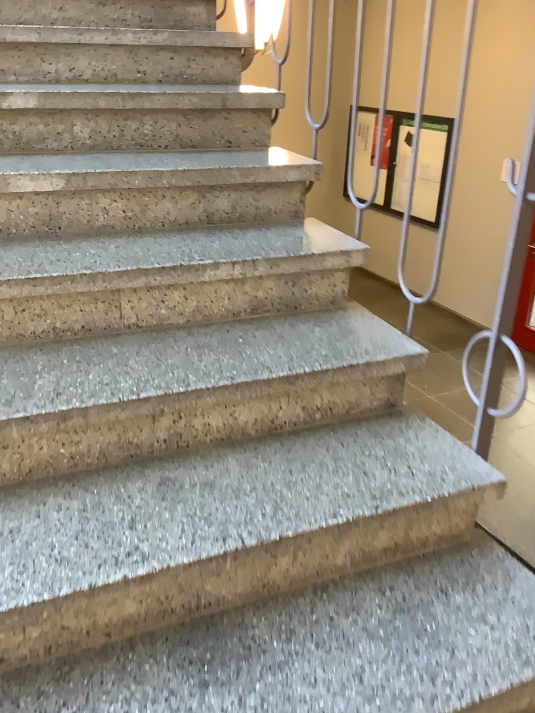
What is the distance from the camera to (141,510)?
126 cm

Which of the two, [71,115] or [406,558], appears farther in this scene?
[71,115]

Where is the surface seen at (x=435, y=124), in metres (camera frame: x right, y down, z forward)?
(0.37, -0.51, 1.49)

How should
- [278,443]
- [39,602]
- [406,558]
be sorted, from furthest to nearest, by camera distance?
1. [278,443]
2. [406,558]
3. [39,602]

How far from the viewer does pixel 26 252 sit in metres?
1.61

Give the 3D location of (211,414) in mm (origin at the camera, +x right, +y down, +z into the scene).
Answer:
(-116, 121, 1412)

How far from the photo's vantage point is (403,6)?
150cm

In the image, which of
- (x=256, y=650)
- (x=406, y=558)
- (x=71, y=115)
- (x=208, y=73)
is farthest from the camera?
(x=208, y=73)

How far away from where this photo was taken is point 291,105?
2.04 m

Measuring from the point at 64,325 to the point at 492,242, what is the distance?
0.95 meters

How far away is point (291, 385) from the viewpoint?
4.83 ft

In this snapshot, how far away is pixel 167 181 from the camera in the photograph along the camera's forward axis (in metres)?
1.82

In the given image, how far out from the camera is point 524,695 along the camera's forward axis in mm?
1169

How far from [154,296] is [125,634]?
744 millimetres

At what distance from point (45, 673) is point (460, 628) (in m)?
0.73

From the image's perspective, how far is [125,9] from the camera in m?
2.33

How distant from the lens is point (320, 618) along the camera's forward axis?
126 cm

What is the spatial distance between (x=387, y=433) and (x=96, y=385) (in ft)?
2.17

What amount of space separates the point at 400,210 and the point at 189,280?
1.74 ft

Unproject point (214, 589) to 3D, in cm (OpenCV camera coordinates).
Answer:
(-10, 42, 124)

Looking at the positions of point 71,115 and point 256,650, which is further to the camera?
point 71,115

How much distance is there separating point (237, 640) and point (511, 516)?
3205 mm

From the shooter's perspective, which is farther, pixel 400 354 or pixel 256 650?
pixel 400 354
